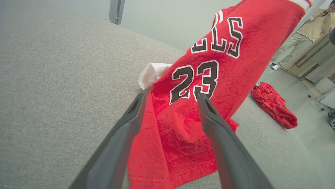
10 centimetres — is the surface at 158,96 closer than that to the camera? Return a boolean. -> False
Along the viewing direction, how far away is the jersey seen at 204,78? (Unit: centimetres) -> 21.8 centimetres.
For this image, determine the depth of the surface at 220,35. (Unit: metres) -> 0.198 metres.
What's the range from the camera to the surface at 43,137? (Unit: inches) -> 6.4 inches.
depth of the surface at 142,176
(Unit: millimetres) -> 181 millimetres.
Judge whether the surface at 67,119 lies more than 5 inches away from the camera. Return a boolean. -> True
